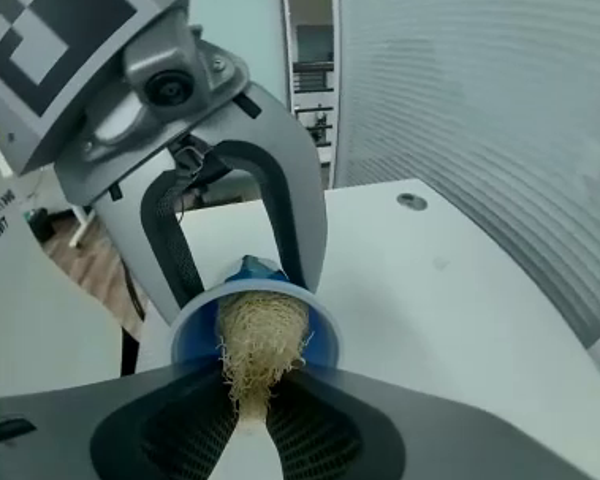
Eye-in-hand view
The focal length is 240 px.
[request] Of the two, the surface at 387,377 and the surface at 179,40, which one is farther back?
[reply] surface at 387,377
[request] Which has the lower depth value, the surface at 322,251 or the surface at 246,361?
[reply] surface at 246,361
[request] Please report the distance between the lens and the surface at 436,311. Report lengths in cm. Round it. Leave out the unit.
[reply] 29
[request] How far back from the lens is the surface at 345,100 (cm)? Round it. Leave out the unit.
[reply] 87
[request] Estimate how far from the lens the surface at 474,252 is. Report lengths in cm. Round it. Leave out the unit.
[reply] 37
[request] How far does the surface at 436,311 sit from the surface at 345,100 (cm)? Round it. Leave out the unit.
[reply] 86
